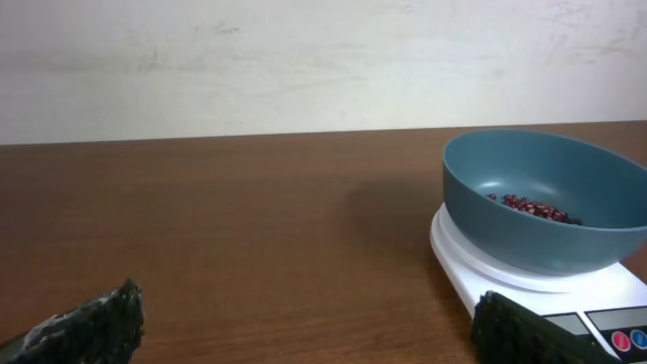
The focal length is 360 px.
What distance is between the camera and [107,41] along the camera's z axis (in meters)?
0.514

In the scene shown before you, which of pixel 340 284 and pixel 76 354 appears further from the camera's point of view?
pixel 340 284

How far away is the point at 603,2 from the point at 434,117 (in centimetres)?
31.0

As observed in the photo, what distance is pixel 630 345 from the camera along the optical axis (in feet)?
0.845

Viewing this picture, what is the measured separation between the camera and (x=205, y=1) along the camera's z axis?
0.506m

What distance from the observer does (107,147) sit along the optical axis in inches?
22.18

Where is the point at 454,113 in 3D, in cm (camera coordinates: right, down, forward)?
(23.3, -12.3, 64.4)

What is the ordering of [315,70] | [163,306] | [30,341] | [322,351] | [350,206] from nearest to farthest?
[30,341], [322,351], [163,306], [350,206], [315,70]

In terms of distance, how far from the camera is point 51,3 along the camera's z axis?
482 millimetres

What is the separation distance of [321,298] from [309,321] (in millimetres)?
26

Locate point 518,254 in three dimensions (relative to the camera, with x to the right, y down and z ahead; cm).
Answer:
(14.7, 5.5, 27.2)

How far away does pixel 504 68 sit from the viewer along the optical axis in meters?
0.615

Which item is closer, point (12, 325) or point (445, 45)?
point (12, 325)

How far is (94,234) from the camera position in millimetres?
379

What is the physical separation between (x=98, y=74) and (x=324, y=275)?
47.0 cm

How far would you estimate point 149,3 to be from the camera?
498 mm

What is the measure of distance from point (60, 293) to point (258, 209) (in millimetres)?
207

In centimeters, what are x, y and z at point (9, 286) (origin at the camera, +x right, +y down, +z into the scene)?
(-28.5, 9.5, 31.4)

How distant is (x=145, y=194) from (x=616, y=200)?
501mm

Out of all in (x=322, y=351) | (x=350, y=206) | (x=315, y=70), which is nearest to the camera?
(x=322, y=351)

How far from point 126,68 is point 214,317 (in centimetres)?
43.0

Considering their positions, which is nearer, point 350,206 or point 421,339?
point 421,339

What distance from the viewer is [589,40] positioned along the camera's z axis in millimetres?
609
